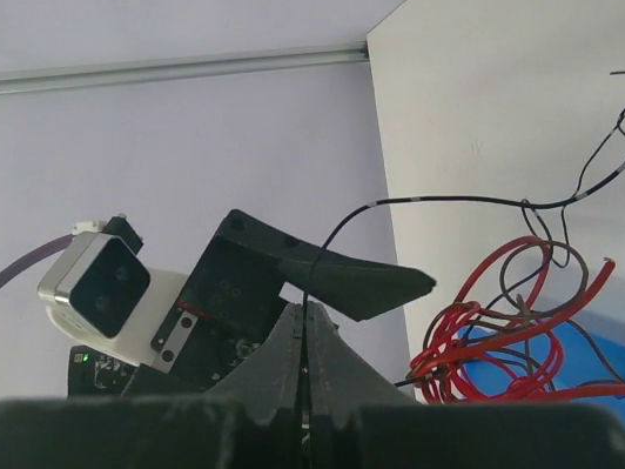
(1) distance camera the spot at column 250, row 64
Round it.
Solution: The depth is 81 centimetres.
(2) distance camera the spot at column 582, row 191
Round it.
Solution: The depth is 44 centimetres.
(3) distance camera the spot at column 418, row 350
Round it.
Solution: The depth is 85 centimetres.
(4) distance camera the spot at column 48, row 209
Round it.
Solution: The depth is 75 centimetres.
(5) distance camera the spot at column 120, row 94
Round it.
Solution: The depth is 77 centimetres.
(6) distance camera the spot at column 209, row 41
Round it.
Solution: The depth is 72 centimetres.
